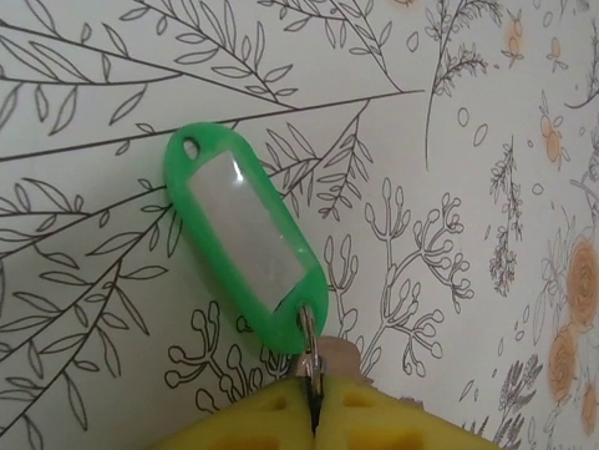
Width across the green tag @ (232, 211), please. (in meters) 0.017
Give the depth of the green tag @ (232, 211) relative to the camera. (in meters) 0.084
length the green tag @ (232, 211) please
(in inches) 1.6
